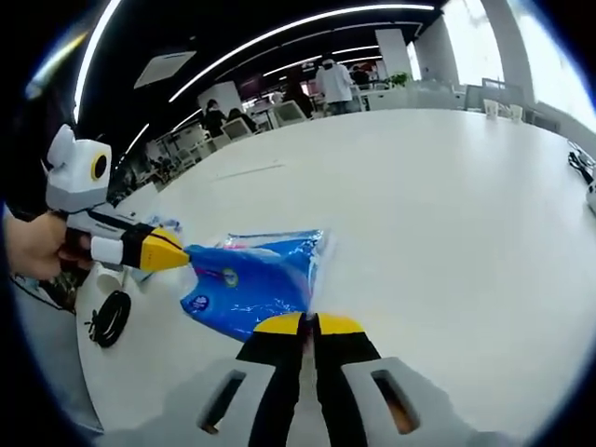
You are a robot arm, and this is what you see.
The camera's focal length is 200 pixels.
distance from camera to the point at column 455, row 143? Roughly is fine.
~28 centimetres
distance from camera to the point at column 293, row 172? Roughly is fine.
~34 centimetres
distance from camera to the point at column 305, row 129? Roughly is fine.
~68 centimetres
